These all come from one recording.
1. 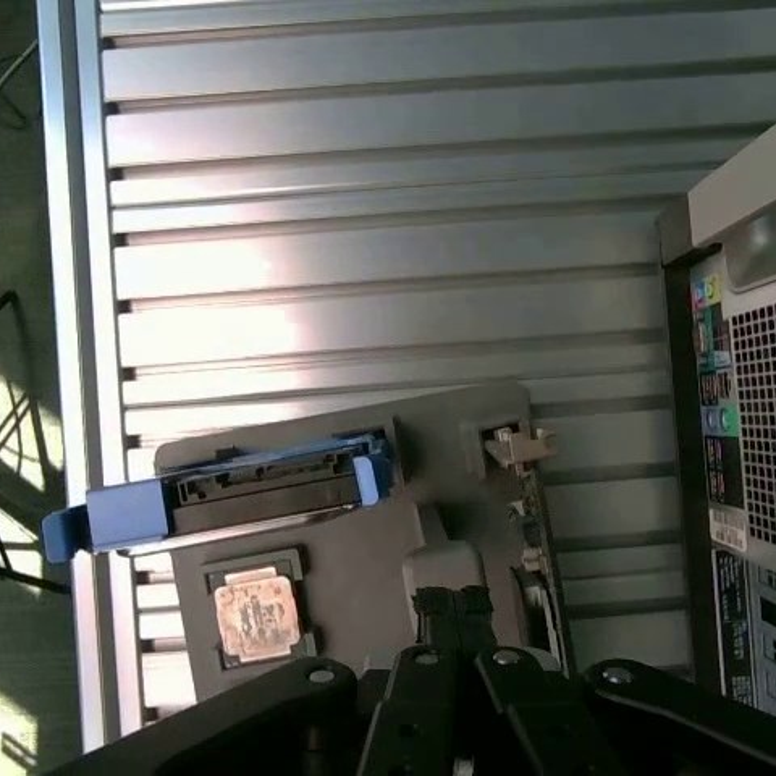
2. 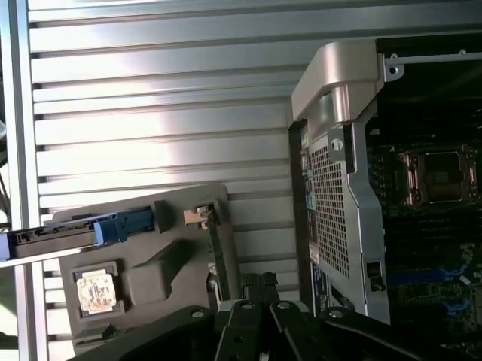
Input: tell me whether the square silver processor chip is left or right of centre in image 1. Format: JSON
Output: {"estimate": "left"}
